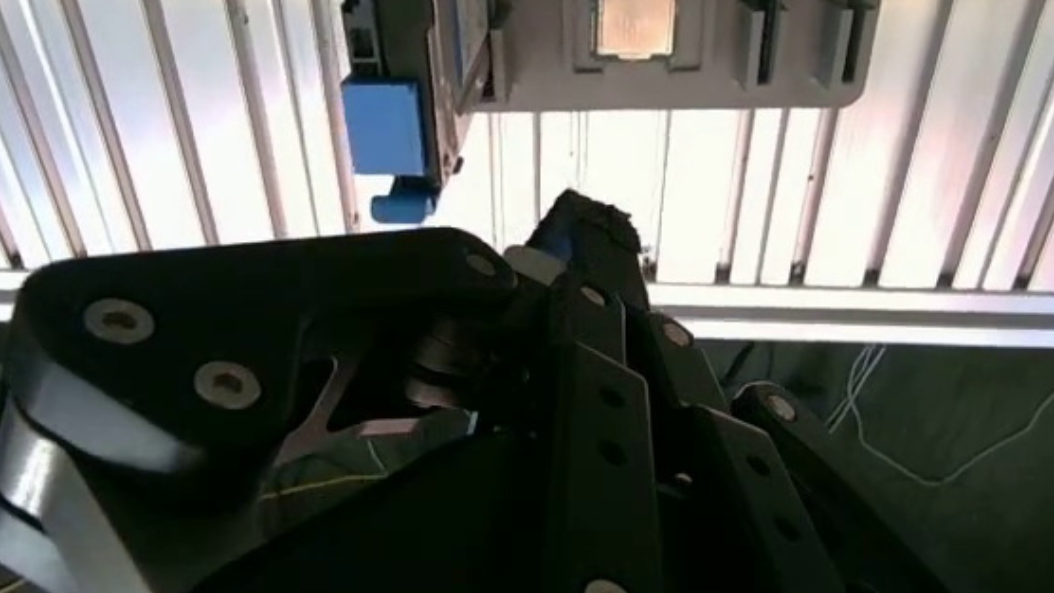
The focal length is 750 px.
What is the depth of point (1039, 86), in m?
0.345
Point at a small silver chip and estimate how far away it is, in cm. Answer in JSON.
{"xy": [637, 8], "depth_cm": 31.7}
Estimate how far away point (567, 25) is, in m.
0.325
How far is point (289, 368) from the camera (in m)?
0.081
